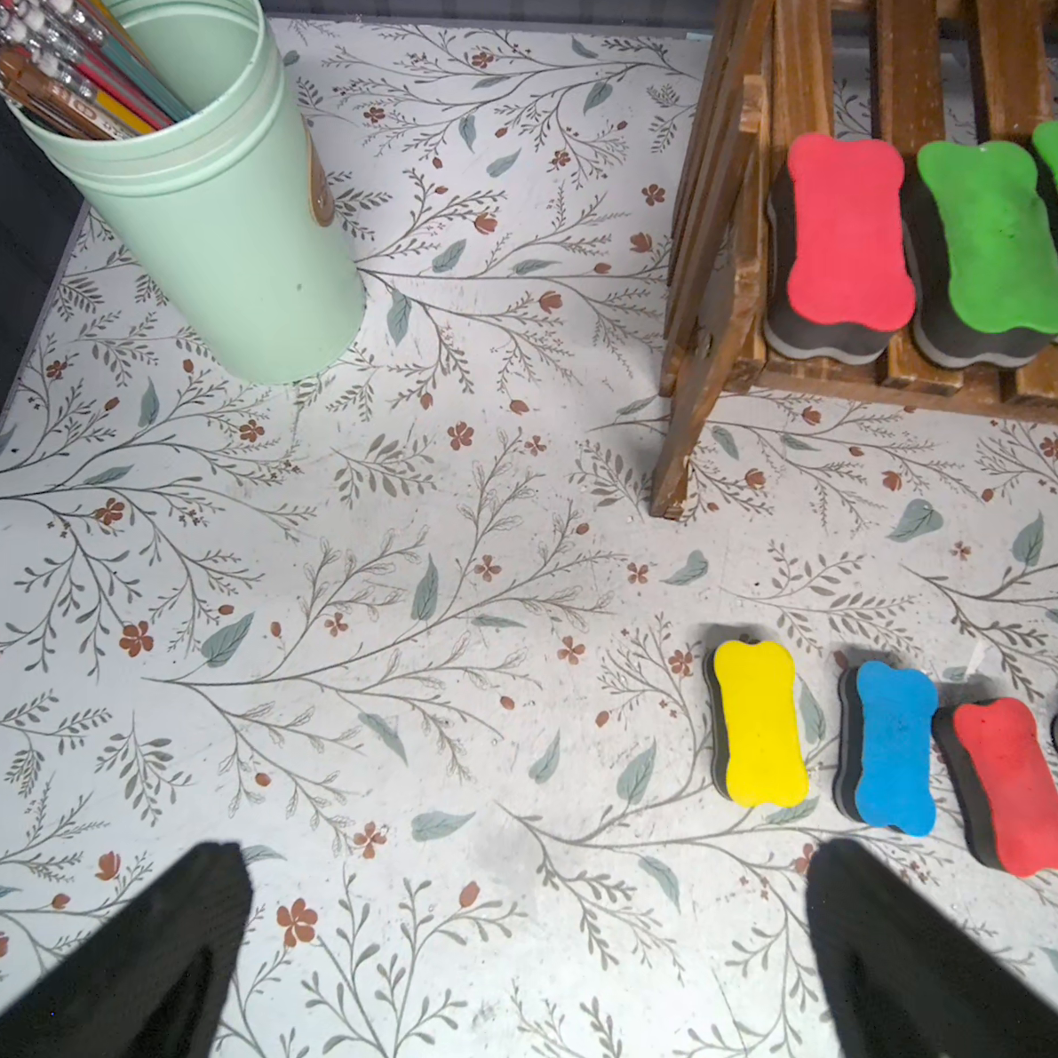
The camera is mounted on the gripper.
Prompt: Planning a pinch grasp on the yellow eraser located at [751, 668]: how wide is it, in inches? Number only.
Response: 1.3

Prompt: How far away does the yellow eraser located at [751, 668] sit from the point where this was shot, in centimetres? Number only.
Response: 29.2

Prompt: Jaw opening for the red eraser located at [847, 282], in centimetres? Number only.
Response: 3.2

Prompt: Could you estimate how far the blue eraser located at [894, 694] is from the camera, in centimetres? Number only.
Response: 28.7

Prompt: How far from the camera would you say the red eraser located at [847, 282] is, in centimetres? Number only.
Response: 18.0

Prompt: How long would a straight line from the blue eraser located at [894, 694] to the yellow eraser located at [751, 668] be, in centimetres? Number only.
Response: 6.7

